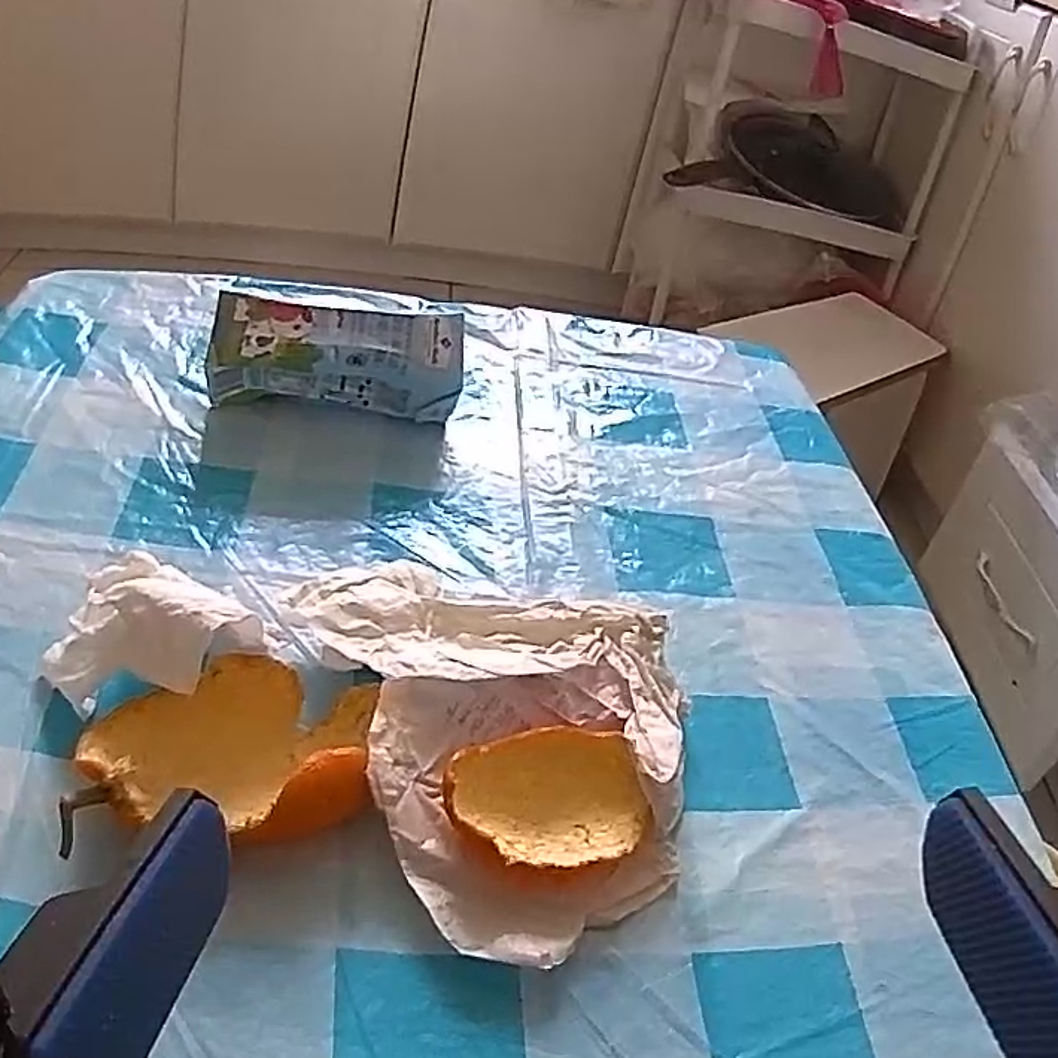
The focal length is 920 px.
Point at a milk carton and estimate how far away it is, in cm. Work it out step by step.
Position in the image: (340, 353)
Endpoints: (329, 407), (339, 292)
Span in pixels = √((339 - 329)² + (407 - 292)²) = 115 px
Physical span ≈ 5.6 cm
Distance = focal length × physical span / span in pixels = 920 × 5.6 / 115 = 44.8 cm
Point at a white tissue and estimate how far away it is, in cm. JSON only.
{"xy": [146, 622], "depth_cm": 26.9}
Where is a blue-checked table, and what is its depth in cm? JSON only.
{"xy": [429, 1040], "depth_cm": 23.3}
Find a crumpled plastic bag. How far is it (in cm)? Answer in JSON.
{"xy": [534, 668], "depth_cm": 31.5}
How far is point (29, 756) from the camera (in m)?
0.268
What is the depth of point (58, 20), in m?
1.081
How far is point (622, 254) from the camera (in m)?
1.458
